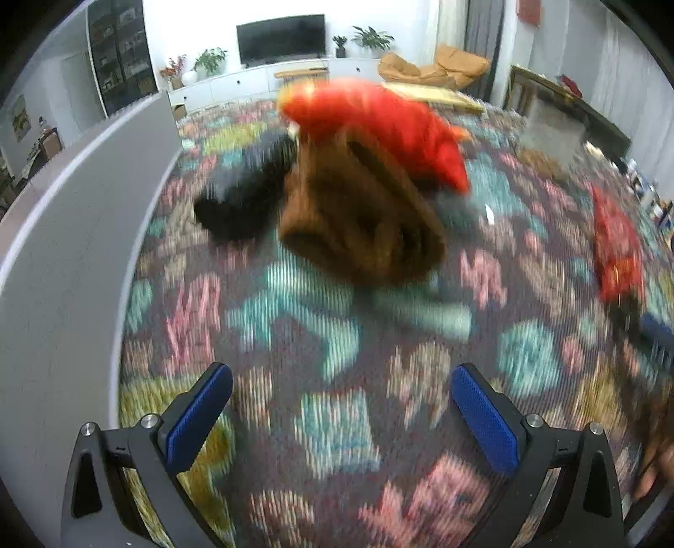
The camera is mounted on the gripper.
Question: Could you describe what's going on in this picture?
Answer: Two gripper fingers with blue pads reach over a dark surface covered in colorful, sketchy patterns. A few soft-looking items in brown, red and black are bunched together ahead of them, blurred a little. Behind is a bright living space with white cabinets, a screen and a tan leather-like seat.

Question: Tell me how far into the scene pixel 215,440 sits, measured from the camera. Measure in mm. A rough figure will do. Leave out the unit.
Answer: 94

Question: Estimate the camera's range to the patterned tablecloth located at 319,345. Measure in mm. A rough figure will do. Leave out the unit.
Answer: 123

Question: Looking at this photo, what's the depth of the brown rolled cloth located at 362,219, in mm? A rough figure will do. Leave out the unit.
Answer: 112

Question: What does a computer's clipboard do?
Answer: Temporarily holds copied or cut content.

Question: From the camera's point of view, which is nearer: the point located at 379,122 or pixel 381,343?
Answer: point located at 379,122

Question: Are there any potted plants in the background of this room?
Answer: Yes, there are green plants on the white cabinet along the back wall.

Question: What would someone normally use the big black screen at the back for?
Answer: Watching shows and films.

